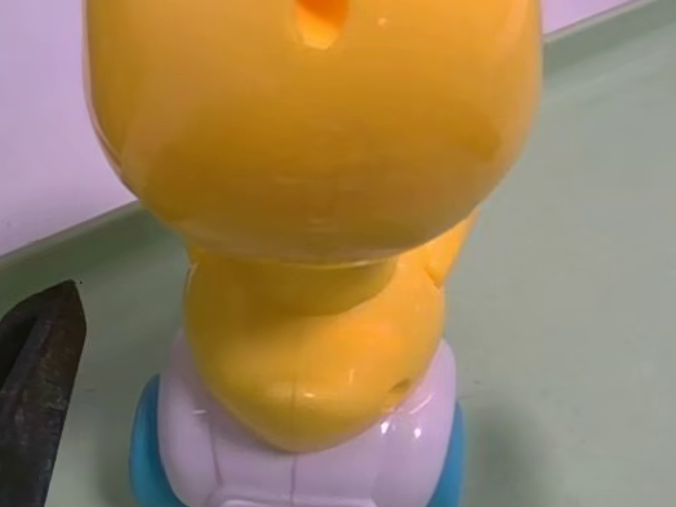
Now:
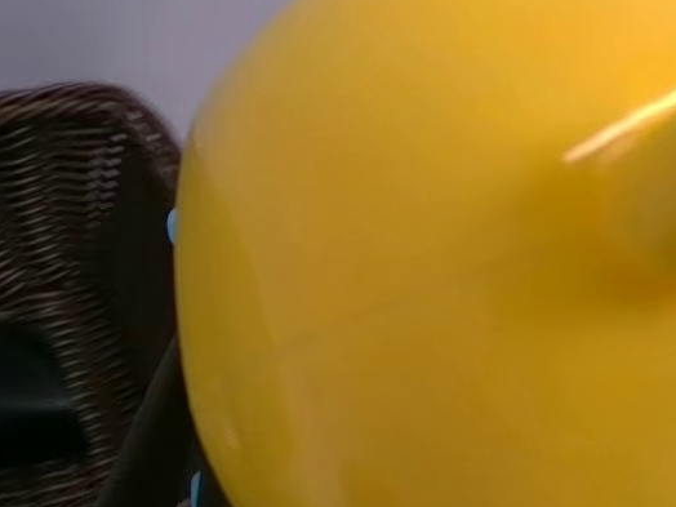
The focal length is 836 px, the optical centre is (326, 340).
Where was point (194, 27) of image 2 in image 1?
out of view
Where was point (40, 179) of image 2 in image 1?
out of view
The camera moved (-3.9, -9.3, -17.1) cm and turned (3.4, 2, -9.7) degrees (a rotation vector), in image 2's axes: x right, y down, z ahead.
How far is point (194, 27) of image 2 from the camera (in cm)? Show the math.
In image 1: out of view, so can't triangulate
Depth: about 33.9 cm
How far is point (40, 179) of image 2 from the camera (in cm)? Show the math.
In image 1: out of view, so can't triangulate
Depth: about 34.4 cm
